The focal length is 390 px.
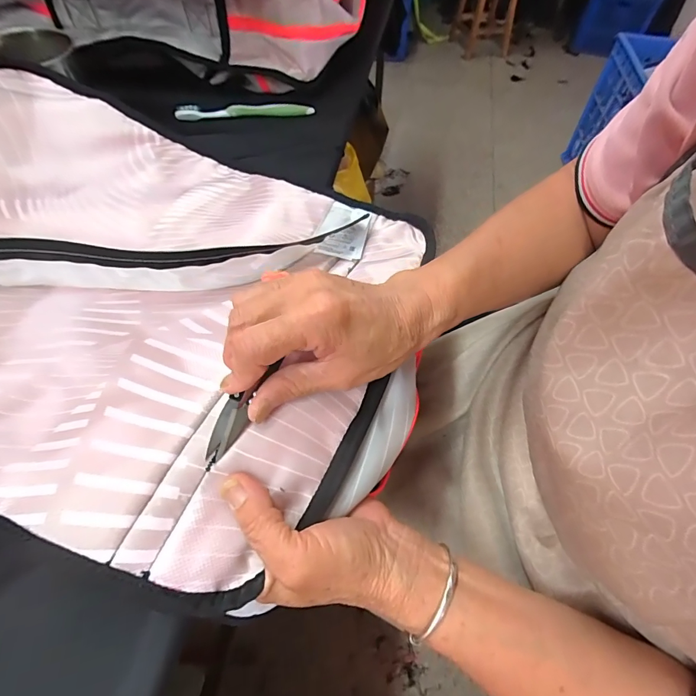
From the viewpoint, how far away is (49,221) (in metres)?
0.385

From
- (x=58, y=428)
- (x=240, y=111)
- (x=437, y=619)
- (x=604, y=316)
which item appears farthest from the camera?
(x=240, y=111)

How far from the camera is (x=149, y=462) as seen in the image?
0.716ft

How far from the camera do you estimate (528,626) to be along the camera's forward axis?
21.0cm

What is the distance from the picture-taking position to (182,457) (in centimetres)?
22.2

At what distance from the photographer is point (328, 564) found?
199 mm

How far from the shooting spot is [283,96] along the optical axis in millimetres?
594

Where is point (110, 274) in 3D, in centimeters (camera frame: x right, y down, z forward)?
(-19.1, -5.9, 32.9)

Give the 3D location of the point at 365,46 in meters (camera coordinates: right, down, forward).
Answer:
(0.033, -0.532, 0.700)

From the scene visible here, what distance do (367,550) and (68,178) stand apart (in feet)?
1.441

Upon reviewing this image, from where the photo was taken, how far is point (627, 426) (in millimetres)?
173

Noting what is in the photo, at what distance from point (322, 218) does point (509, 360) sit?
237 mm

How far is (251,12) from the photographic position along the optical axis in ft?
1.727

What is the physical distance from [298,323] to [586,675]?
0.800 ft

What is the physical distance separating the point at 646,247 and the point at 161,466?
0.260m

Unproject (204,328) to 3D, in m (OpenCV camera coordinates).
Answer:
(-0.107, -0.014, 0.298)

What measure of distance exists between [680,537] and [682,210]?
129 mm

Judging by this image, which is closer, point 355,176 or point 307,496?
point 307,496

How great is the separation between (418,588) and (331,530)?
0.201 ft

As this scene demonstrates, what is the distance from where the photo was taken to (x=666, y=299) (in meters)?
0.166

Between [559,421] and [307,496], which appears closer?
[559,421]

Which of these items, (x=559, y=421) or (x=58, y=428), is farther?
(x=58, y=428)

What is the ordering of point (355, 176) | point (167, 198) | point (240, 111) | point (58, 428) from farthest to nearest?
point (355, 176), point (240, 111), point (167, 198), point (58, 428)
